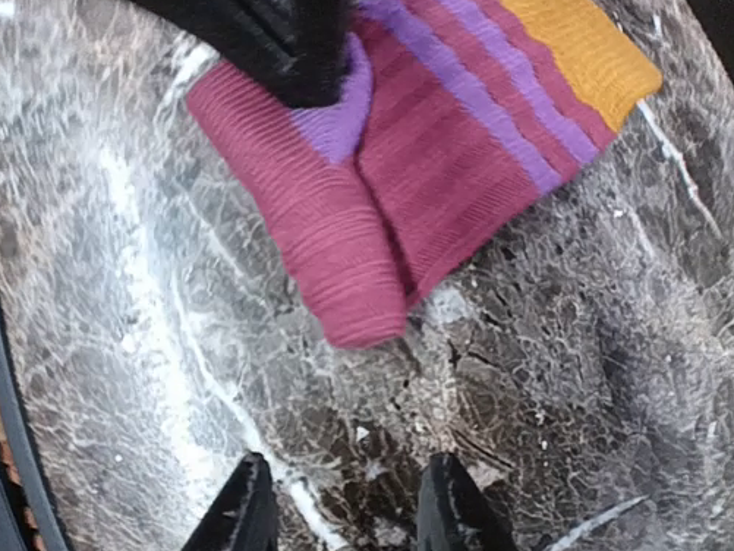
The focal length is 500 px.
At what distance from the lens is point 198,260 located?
13.6 cm

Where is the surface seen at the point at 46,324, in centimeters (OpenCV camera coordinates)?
(-9.6, 1.4, 12.9)

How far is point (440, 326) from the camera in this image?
0.14 metres

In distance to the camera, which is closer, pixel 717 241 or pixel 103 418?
pixel 103 418

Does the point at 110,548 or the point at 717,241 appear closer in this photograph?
the point at 110,548

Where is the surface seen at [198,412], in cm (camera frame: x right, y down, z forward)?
(-4.7, 3.8, 13.1)

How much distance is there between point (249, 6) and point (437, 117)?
0.06m

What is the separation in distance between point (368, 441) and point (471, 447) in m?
0.03

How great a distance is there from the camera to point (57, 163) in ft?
0.45

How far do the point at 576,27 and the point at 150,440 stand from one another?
18.3 centimetres

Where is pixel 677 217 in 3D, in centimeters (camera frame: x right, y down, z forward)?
(10.8, -2.1, 15.2)

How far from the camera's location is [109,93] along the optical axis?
0.461 feet

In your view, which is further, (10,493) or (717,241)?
(717,241)

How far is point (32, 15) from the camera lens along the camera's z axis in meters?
0.14

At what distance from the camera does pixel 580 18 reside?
0.468ft

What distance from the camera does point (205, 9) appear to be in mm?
101

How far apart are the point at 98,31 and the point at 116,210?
6.8cm

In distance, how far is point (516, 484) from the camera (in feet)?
0.45

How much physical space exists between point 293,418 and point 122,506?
60 millimetres

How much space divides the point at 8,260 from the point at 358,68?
123 mm

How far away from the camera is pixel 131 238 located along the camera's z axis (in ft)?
0.44
